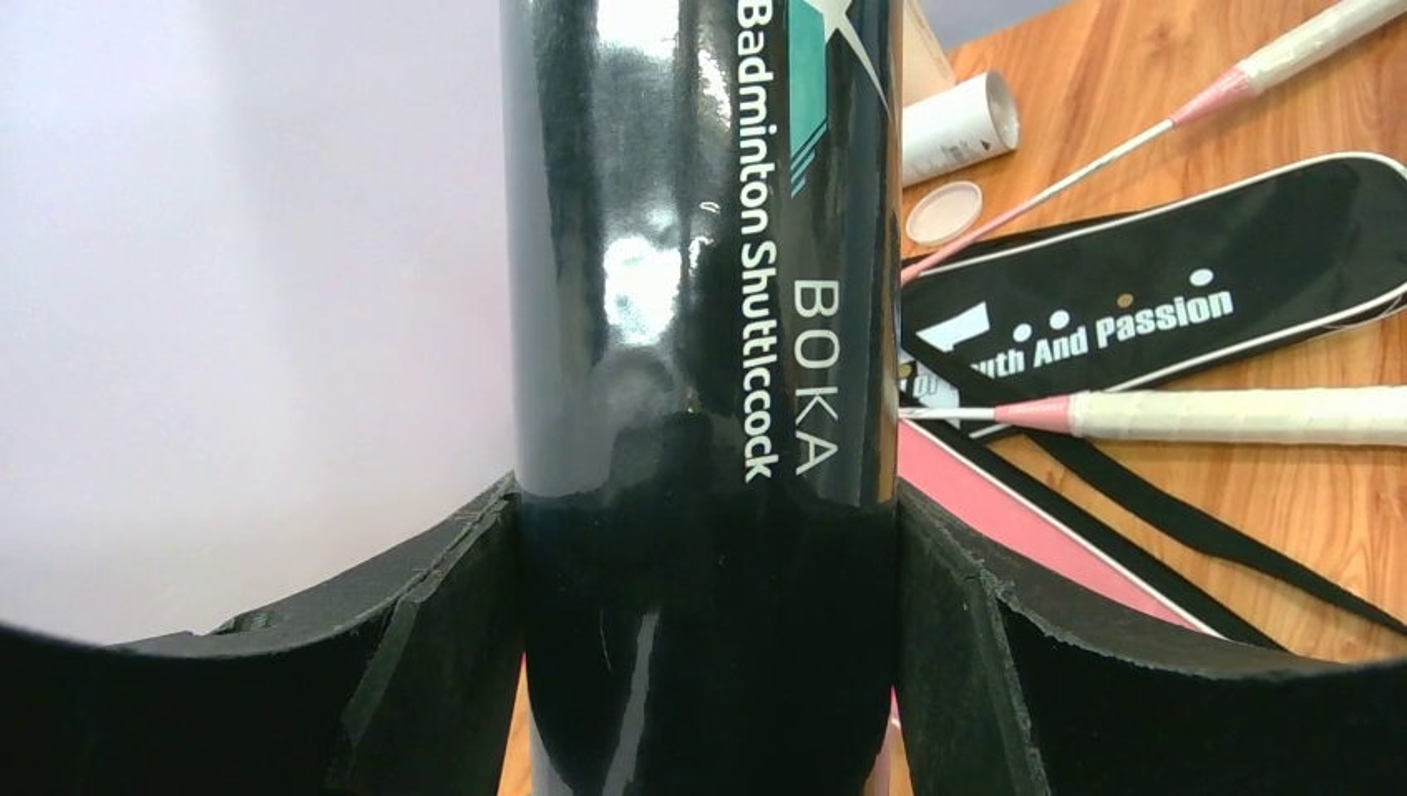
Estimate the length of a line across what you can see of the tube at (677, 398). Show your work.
True size ≈ 5.9 cm
Opposite edges: (516, 398), (896, 398)
Size in the image = 896 - 516 = 380 px
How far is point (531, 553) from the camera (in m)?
0.115
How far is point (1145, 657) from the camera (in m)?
0.064
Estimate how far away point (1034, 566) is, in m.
0.099
